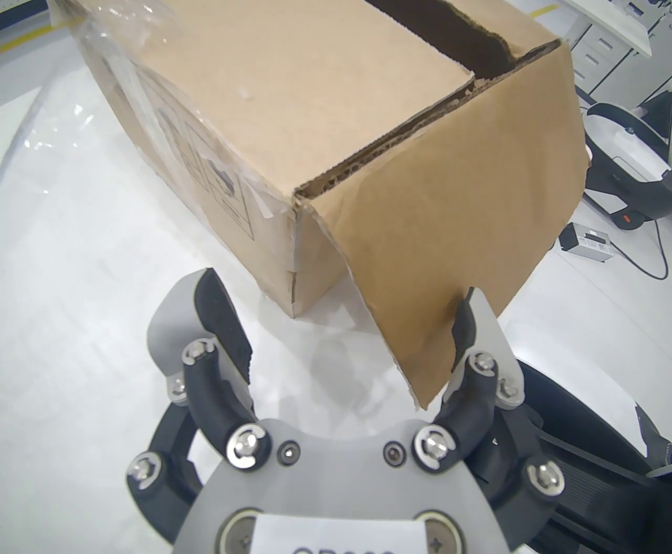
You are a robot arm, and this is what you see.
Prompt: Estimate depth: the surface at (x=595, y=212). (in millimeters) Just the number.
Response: 1211

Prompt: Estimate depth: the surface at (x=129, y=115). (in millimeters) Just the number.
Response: 163

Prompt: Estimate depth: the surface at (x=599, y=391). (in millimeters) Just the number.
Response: 515

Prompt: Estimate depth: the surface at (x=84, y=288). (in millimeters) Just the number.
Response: 199

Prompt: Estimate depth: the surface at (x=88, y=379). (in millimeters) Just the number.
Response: 177

